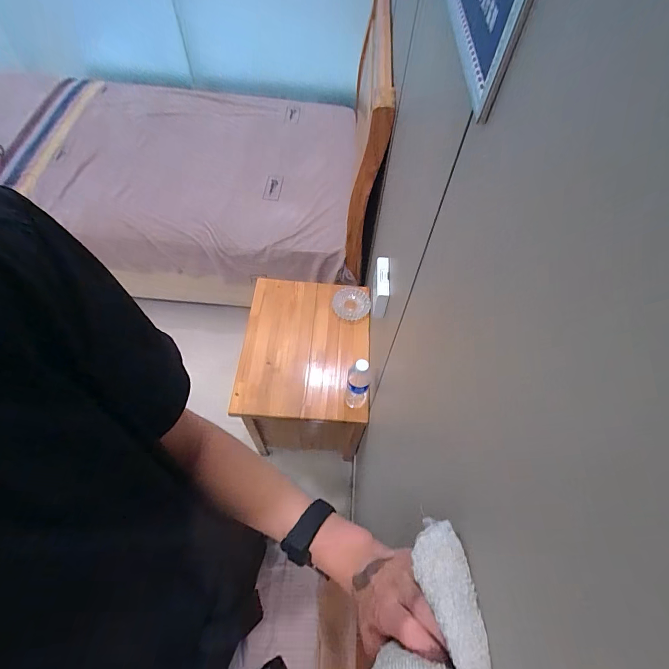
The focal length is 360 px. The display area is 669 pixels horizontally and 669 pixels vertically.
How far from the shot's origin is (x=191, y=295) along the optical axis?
200.9 centimetres

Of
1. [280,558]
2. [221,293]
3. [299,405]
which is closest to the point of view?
[280,558]

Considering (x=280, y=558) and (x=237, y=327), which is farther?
(x=237, y=327)

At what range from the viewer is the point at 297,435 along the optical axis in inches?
45.09

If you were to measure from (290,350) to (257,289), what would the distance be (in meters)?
0.29

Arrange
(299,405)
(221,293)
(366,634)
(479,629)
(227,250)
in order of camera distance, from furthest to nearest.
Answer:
1. (221,293)
2. (227,250)
3. (299,405)
4. (366,634)
5. (479,629)

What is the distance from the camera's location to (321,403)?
3.683 ft

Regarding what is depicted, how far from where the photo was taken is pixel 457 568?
0.795 ft

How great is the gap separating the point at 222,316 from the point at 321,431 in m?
1.17

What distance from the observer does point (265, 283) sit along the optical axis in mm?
1377

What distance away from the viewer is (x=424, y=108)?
104.2cm

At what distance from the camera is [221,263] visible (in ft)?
5.67

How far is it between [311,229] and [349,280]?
299 mm

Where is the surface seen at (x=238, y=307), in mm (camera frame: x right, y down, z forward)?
(-556, -160, 2110)

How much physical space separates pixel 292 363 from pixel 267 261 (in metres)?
0.70

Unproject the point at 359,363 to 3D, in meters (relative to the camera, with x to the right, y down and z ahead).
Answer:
(0.063, 0.073, 0.919)

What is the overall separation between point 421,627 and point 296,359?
3.319ft

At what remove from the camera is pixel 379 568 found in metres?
0.34

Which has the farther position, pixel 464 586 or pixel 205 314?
pixel 205 314

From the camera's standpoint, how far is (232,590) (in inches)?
16.00

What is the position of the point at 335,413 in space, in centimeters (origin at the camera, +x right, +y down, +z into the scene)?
(0.4, 24.0, 110.1)

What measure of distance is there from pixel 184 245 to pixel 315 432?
1107 millimetres
